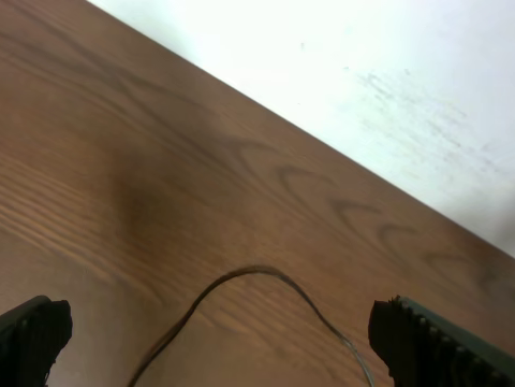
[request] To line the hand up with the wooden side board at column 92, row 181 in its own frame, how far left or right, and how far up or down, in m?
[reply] 0.162 meters to the left and 0.105 meters down
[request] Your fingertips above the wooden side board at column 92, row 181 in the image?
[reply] no
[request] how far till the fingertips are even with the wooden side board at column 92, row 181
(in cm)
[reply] 32.7 centimeters
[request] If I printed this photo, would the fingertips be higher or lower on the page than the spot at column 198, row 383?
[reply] higher
